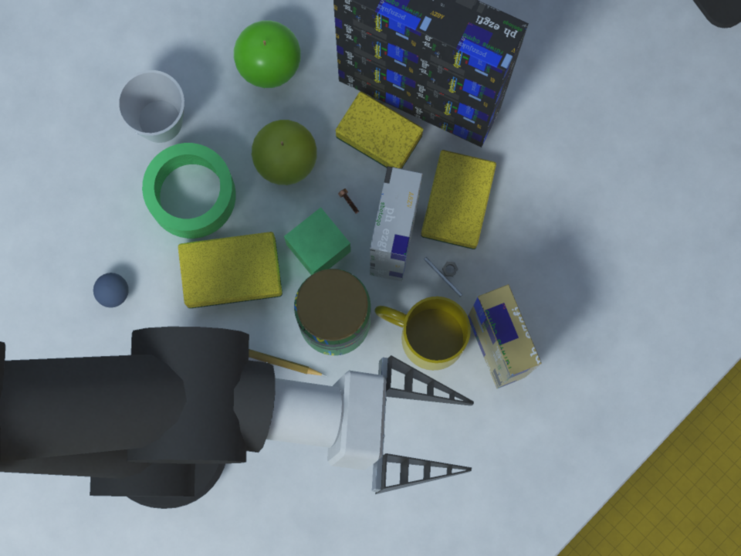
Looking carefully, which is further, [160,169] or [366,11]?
[160,169]

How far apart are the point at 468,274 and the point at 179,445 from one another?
1.791 ft

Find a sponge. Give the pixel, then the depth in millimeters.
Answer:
[229,270], 1640 millimeters

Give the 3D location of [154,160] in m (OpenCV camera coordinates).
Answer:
(-0.249, -0.136, 1.642)

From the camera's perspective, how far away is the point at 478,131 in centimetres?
163.8

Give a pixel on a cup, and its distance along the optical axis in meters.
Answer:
(151, 105), 1.698 meters

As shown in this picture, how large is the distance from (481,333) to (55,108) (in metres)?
0.576

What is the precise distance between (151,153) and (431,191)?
13.24 inches

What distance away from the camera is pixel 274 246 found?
1645 millimetres

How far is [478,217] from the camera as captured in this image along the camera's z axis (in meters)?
1.655

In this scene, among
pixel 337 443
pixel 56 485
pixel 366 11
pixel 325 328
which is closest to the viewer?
pixel 337 443

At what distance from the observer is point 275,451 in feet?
5.369

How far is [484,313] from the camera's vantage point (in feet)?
4.933

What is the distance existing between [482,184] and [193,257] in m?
0.346

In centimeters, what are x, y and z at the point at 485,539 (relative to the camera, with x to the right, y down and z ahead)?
(13.0, 29.7, 162.1)

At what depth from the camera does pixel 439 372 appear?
5.419 ft

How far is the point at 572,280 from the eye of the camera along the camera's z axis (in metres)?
1.669

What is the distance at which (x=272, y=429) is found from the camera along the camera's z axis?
4.203 feet

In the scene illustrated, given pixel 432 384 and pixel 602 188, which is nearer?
pixel 432 384
